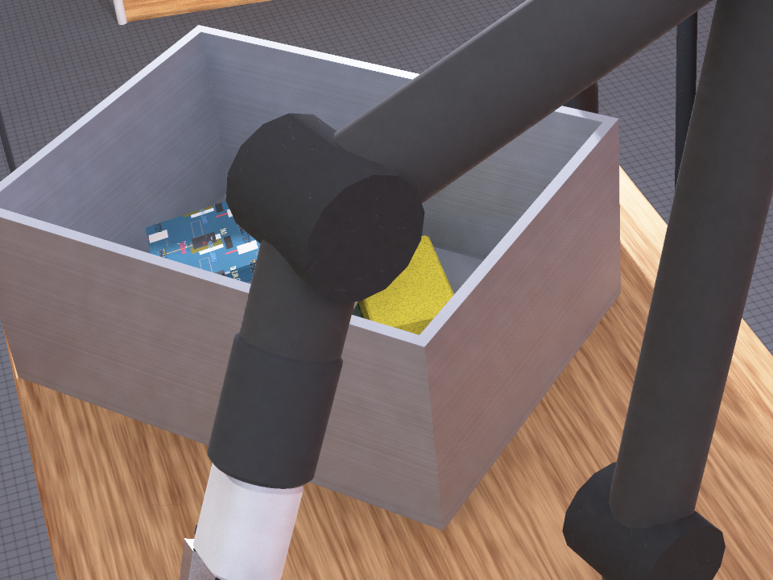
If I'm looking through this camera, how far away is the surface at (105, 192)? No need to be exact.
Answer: Roughly 1.4 meters from the viewpoint.
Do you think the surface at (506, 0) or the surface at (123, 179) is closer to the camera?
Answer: The surface at (123, 179) is closer to the camera.
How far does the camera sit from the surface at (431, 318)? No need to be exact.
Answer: I'd estimate 1.3 meters.
